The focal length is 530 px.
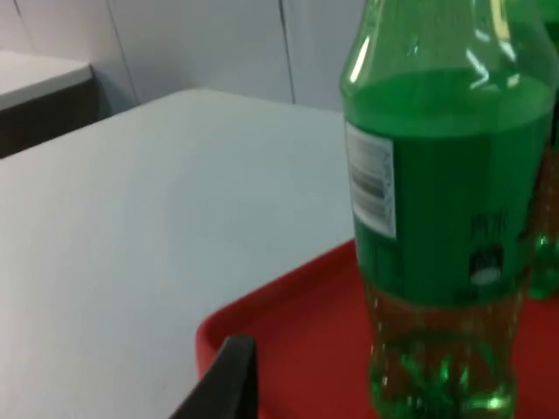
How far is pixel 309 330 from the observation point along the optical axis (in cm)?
31.0

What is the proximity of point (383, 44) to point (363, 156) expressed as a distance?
33 millimetres

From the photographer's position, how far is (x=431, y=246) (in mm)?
165

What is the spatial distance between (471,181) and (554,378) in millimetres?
159

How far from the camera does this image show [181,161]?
0.560 metres

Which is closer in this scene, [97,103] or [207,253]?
[207,253]

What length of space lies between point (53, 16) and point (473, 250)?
41.74 inches

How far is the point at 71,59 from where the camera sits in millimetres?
1051

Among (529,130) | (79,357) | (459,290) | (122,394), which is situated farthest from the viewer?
(79,357)

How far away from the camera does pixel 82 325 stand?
348 mm

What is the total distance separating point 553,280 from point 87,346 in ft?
0.897

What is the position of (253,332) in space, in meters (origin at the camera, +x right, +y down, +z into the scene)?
(-0.015, 0.063, 0.313)

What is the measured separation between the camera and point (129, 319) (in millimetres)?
346

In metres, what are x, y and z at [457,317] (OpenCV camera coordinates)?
(0.061, 0.032, 0.183)

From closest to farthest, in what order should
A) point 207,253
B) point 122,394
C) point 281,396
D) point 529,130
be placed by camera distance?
point 529,130 → point 281,396 → point 122,394 → point 207,253

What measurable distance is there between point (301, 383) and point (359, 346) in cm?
4.0

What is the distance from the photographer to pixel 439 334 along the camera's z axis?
19.2 cm

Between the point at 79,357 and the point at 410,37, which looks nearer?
the point at 410,37

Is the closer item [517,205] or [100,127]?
[517,205]

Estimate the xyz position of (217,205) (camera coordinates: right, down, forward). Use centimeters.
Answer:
(-5.3, -1.7, 46.4)

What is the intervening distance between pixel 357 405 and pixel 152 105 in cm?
59.4

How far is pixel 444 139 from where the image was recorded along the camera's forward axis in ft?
0.478

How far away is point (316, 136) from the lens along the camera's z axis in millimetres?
568
